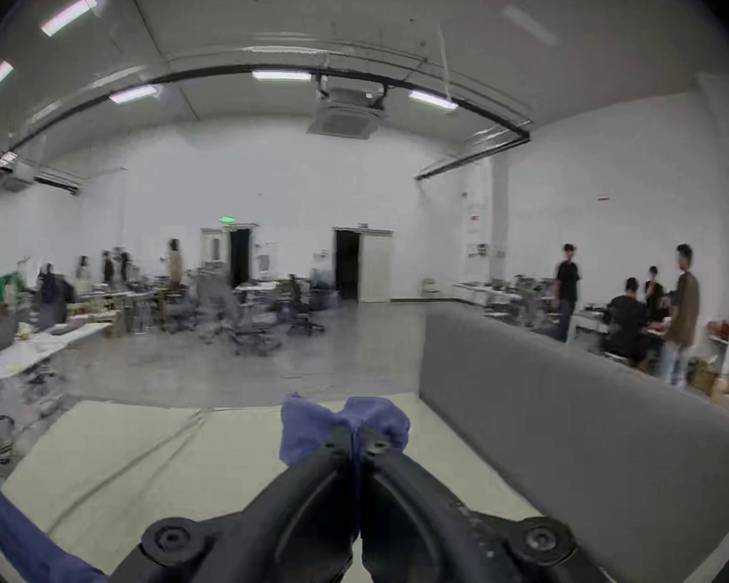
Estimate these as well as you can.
- Find the distance between the point at (208, 165) and the camera. In m, please.
- Relative to the camera, the point at (208, 165) sits at a depth of 5.80 m.
- Let me know how far beyond the point at (263, 427) the point at (418, 170) sits along the viewing direction. In m, please.
- With the point at (263, 427) set to zero depth, the point at (418, 170) sits at 5.81 m.
- The point at (460, 251) is further than the point at (210, 461) by how much (m)?
- The range offset of the point at (460, 251) beyond the point at (210, 461) is 6.54 m.
- If I drew a straight line from the point at (193, 449) to the point at (263, 427), how long would it be (m)?
- The point at (263, 427) lies at a distance from the point at (193, 449) of about 0.33 m.
- Which is nearer to the camera, would you say: the point at (193, 449) or the point at (467, 198)?
- Out of the point at (193, 449) and the point at (467, 198), closest to the camera is the point at (193, 449).
- What distance is there between the point at (208, 165) and the point at (460, 251) (m)?
- The point at (208, 165) and the point at (460, 251) are 7.44 m apart.
